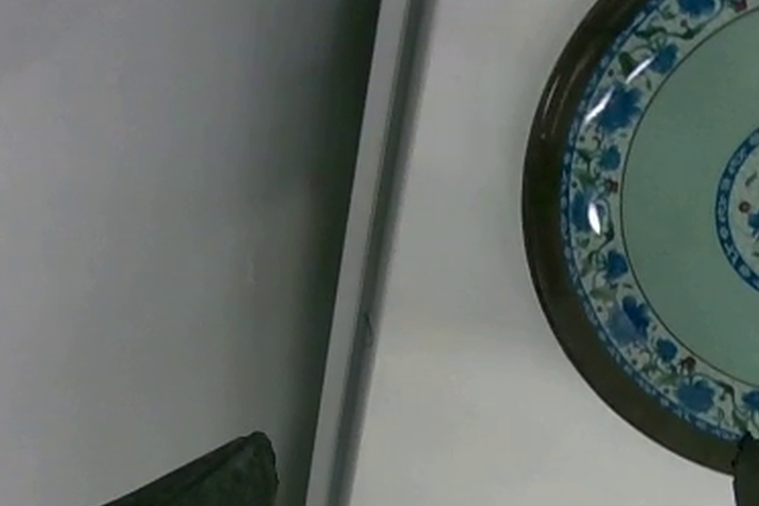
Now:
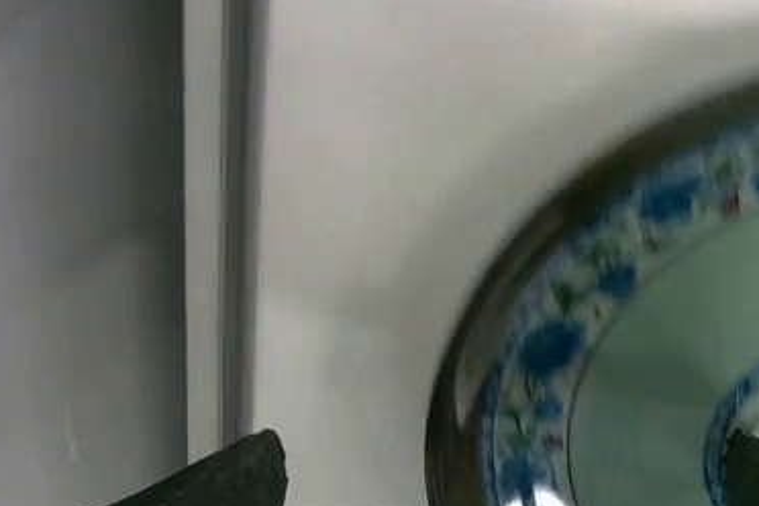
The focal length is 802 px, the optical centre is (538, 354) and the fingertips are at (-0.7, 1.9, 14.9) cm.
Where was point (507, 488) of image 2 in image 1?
[576, 215]
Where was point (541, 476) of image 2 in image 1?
[601, 210]
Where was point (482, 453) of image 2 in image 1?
[561, 183]
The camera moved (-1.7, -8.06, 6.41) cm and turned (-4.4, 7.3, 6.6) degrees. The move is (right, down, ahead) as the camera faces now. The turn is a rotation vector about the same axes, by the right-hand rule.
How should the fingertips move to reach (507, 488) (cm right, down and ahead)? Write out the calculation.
In image 1: (576, 215)
Lens distortion: small
With the camera's turn undone = (576, 215) rotated by (4.4, -7.3, -6.6) degrees = (453, 152)
Disparity in y = 152 − 488 = -336 px
Pixels from centre = 152 − 354 = -202 px
Depth = (focal length × move down − pixels from centre × move ahead) ÷ disparity = (802 × (-8.06) − (-202) × 6.41) ÷ (-336) = (-6464.12 − (-1294.82)) ÷ (-336) = -5169.3 ÷ (-336) = 15.4 cm
Right of the camera = (x − centre x) × depth ÷ focal length = (507 − 538) × 15.4 ÷ 802 = -0.6 cm
Down from the camera = (y − centre y) × depth ÷ focal length = (488 − 354) × 15.4 ÷ 802 = 2.6 cm
Offset = (right, down, depth) − fingertips = (-0.6, 2.6, 15.4) − (-0.7, 1.9, 14.9) = (0.1, 0.7, 0.5) cm
Between the fingers? yes
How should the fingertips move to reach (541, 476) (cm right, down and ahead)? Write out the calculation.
In image 1: (601, 210)
Lens distortion: small
With the camera's turn undone = (601, 210) rotated by (4.4, -7.3, -6.6) degrees = (478, 145)
Disparity in y = 145 − 476 = -331 px
Pixels from centre = 145 − 354 = -209 px
Depth = (focal length × move down − pixels from centre × move ahead) ÷ disparity = (802 × (-8.06) − (-209) × 6.41) ÷ (-331) = (-6464.12 − (-1339.69)) ÷ (-331) = -5124.43 ÷ (-331) = 15.5 cm
Right of the camera = (x − centre x) × depth ÷ focal length = (541 − 538) × 15.5 ÷ 802 = 0.1 cm
Down from the camera = (y − centre y) × depth ÷ focal length = (476 − 354) × 15.5 ÷ 802 = 2.4 cm
Offset = (right, down, depth) − fingertips = (0.1, 2.4, 15.5) − (-0.7, 1.9, 14.9) = (0.8, 0.5, 0.6) cm
Between the fingers? yes
